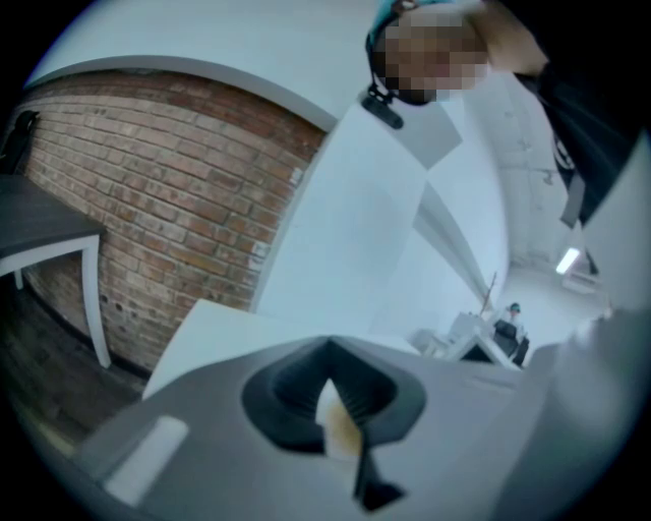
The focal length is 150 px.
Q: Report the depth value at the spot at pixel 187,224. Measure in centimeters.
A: The depth is 40.7 centimeters.
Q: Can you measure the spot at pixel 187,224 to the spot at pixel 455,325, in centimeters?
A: Just about 172.7 centimeters.
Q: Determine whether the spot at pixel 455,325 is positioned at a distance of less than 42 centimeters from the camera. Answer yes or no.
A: no
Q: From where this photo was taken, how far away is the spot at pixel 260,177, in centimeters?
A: Depth: 47.3 centimeters.
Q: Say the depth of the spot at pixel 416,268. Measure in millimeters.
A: Approximately 907 millimeters.
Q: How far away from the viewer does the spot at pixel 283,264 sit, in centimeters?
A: Roughly 38.4 centimeters from the viewpoint.
